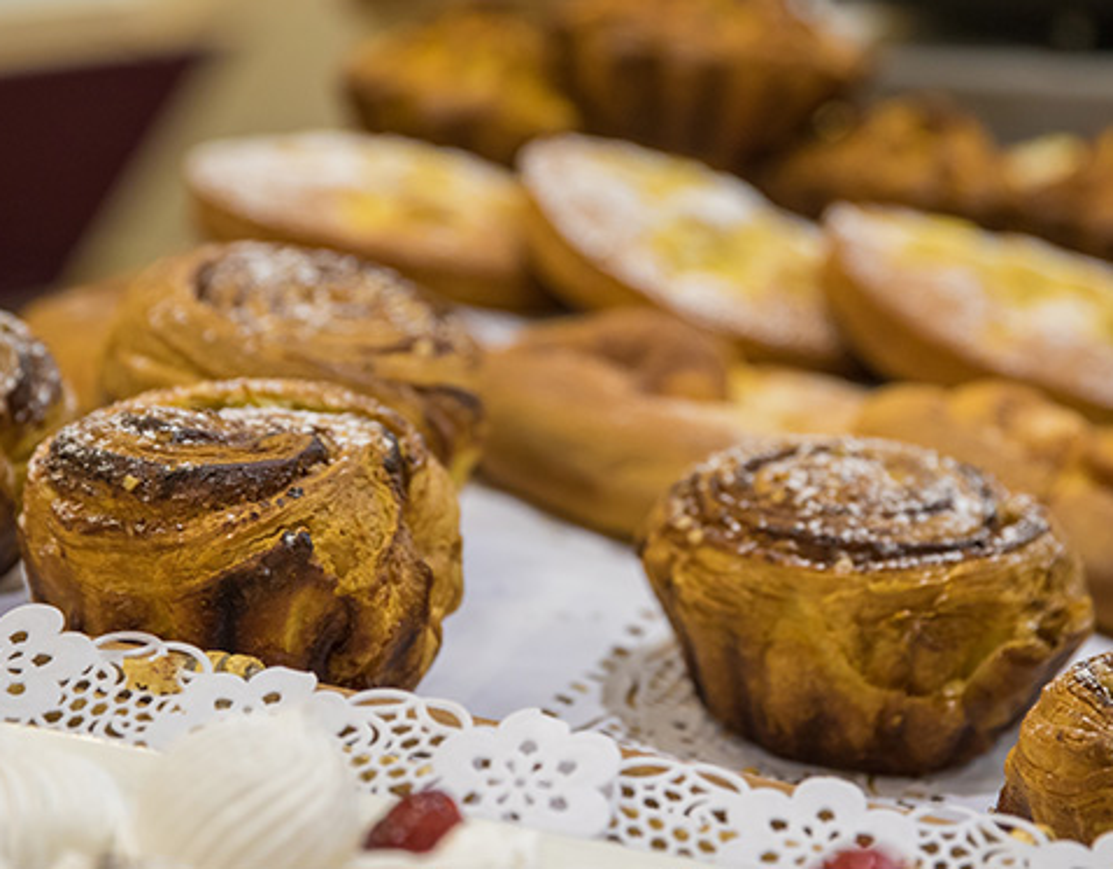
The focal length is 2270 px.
Of the round pastry at (862, 602) and the blurred pastry in background at (371, 206), the one with the larger depth is the blurred pastry in background.
The depth of the point at (5, 502) is 0.424m.
The point at (706, 553) lies at roughly 0.421m from the camera.
The estimated distance from the blurred pastry in background at (371, 206) to the round pastry at (862, 602) is 0.295m.
From the viewpoint of this photo, the point at (608, 504) is 0.520m away.
The point at (608, 338) has a depth from the camera of 0.566m.
